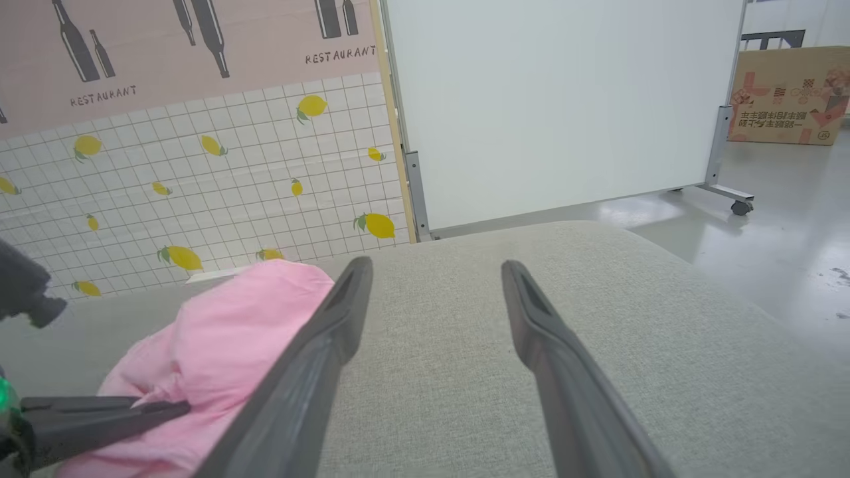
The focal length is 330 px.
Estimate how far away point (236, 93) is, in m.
0.792
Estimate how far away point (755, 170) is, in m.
1.441
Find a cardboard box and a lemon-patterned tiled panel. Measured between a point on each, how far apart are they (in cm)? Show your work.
Cardboard box: at (787, 93), depth ≈ 159.2 cm
Lemon-patterned tiled panel: at (200, 173), depth ≈ 85.8 cm
Offset in the image plane ≈ 252.0 cm
Depth offset = 159.2 − 85.8 = 73.4 cm
Distance = √(offset in the image plane² + depth offset²) = √(252.0² + 73.4²) = 262.5 cm
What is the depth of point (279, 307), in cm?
27.2
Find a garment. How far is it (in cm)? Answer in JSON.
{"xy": [232, 325], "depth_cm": 24.9}
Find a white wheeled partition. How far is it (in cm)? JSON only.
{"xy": [558, 99], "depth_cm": 103.2}
